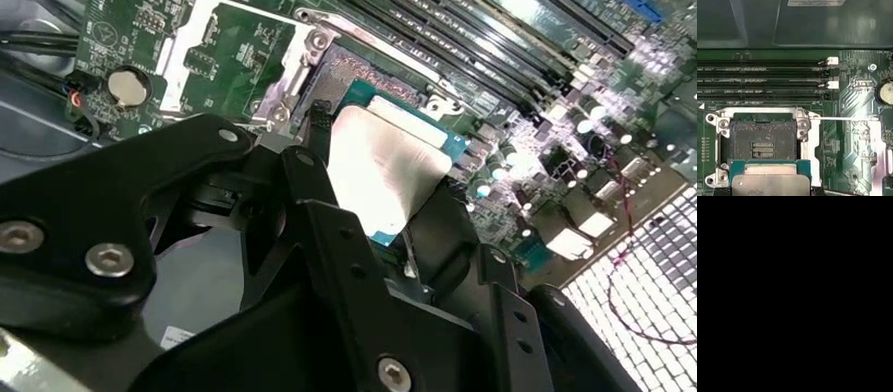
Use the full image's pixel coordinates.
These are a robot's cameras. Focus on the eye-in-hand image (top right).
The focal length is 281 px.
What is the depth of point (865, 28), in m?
0.20
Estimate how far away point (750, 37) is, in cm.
22.0
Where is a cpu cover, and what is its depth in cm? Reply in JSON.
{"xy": [875, 150], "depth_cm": 20.7}
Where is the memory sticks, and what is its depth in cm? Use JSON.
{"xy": [749, 75], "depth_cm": 25.4}
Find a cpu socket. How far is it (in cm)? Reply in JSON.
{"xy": [758, 146], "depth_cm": 24.7}
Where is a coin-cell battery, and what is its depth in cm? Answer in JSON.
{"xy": [890, 92], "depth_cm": 24.5}
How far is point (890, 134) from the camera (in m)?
0.25
